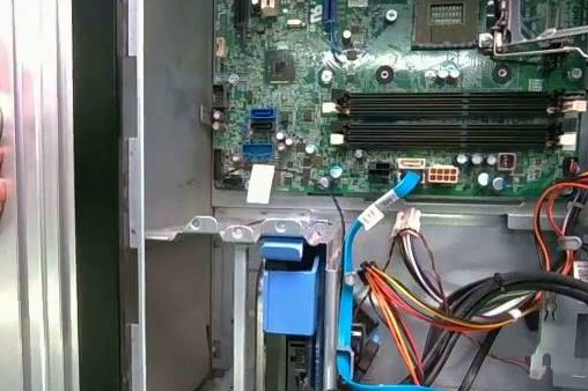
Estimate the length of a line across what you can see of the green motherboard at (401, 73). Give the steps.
Real size ≈ 24.2 cm
Edges: (214, 73), (585, 73)
Size in pixels = 585 − 214 = 371 px
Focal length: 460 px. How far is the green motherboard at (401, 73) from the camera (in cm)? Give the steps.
Distance = focal length × real size / size in pixels = 460 × 24.2 / 371 = 30.0 cm
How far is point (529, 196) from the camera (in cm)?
29.8
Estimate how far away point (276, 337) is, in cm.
19.4
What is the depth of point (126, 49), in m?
0.179
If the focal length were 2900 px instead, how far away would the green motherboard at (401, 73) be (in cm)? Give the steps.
Distance = focal length × real size / size in pixels = 2900 × 24.2 / 371 = 189.2 cm
